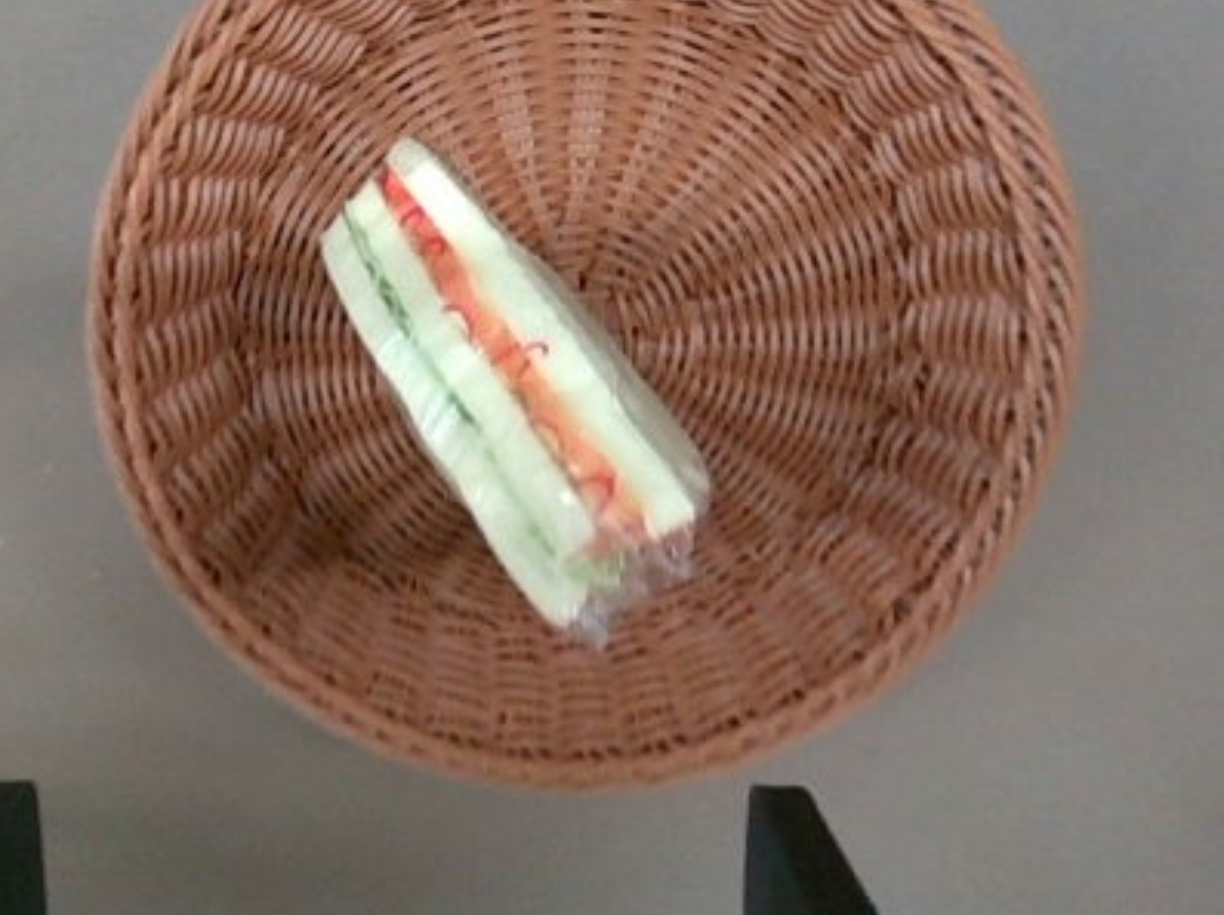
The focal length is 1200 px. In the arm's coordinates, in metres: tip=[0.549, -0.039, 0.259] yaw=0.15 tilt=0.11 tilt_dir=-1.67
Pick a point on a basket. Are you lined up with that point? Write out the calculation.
Basket: at (917, 435)
Where the gripper would land: (458, 458)
Offset right in the picture ≈ 0.146 m
Offset up in the picture ≈ -0.016 m
Picture right, in the arm's axes = (cos(yaw), sin(yaw)) = (cos(0.15), sin(0.15)) = (0.989, 0.149)
Picture up, in the arm's axes = (-sin(yaw), cos(yaw)) = (-0.149, 0.989)
Move = offset right · picture right + offset up · picture up = 0.146 · (0.989, 0.149) + (-0.016) · (-0.149, 0.989) = (0.147, 0.006) m
Target = tip + move = (0.549, -0.039) + (0.147, 0.006) = (0.696, -0.033) m
Distance to move = √(0.147² + 0.006²) = 0.147 m
Lined up (within 0.02 m)? 0.147 ≥ 0.02, so no
